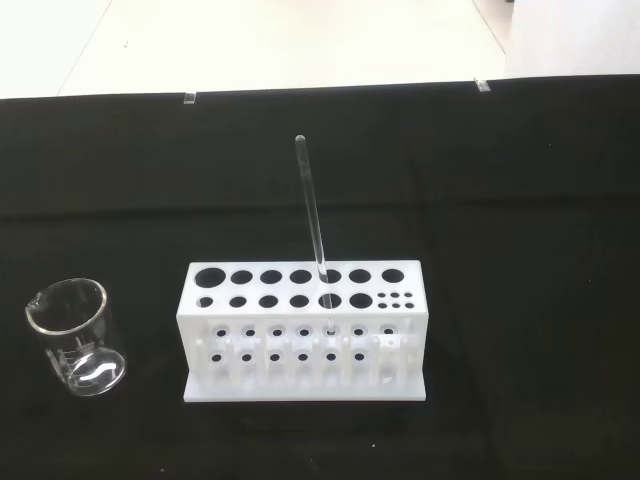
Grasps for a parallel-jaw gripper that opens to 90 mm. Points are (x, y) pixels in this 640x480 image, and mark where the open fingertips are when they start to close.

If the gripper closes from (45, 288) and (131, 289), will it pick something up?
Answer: No

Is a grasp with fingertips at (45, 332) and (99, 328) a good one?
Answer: No

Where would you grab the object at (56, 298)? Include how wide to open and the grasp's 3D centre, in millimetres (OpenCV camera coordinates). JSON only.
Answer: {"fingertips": [[24, 346], [123, 306]], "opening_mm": 90, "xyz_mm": [-230, 79, 571]}

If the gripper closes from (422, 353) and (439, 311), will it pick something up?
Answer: No

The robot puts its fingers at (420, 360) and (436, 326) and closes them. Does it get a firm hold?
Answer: No

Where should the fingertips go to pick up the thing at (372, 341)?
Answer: [[275, 173], [321, 179]]

